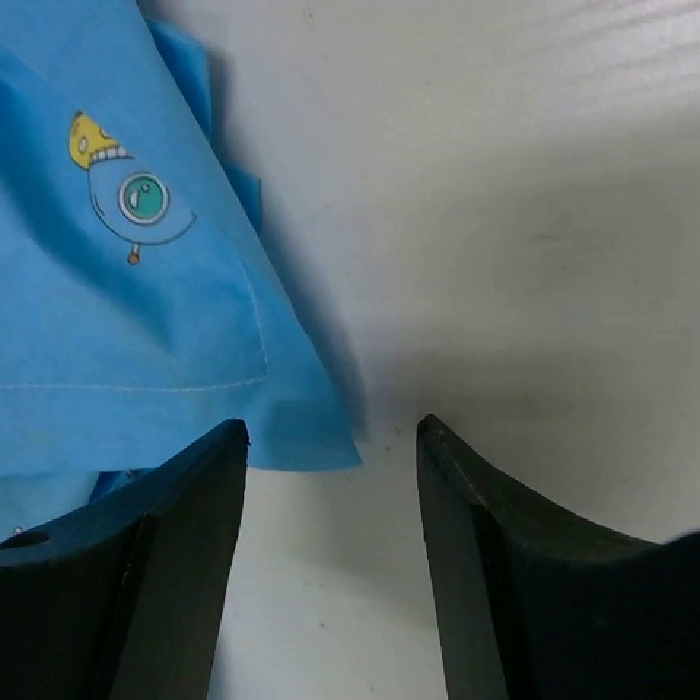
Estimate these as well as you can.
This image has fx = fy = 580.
<question>What's the camera depth reading for the cloth at (x=88, y=309) in m? Tell me briefly.</question>
<answer>Estimated at 0.153 m.</answer>
<question>Sighting down the gripper, is the cloth at (x=88, y=309) within 0.05 m of that line?</question>
<answer>no</answer>
